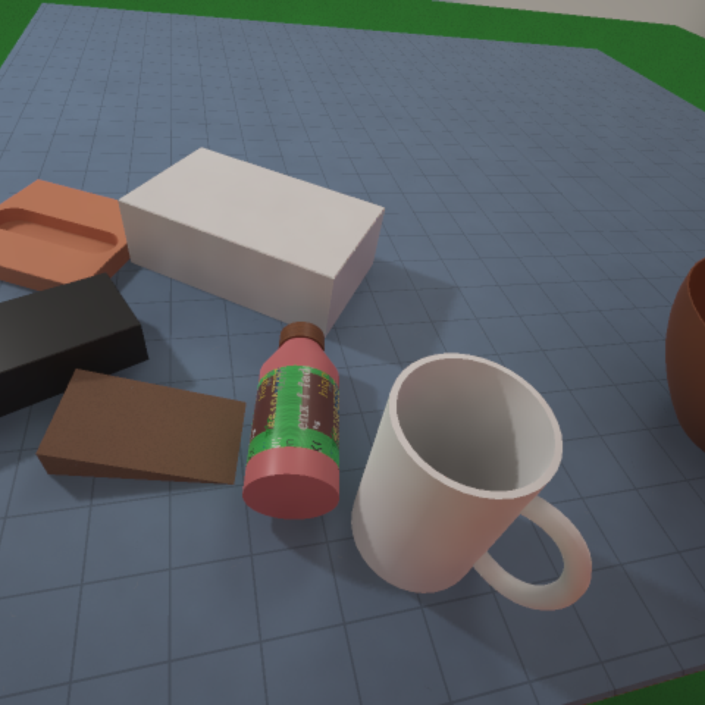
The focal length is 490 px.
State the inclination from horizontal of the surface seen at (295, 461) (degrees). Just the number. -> 1
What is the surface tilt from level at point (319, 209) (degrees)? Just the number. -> 0
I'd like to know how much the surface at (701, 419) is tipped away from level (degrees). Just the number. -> 58
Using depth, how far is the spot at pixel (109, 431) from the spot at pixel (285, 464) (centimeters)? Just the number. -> 11.0
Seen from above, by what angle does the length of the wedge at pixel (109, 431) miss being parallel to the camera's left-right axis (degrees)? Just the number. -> 2
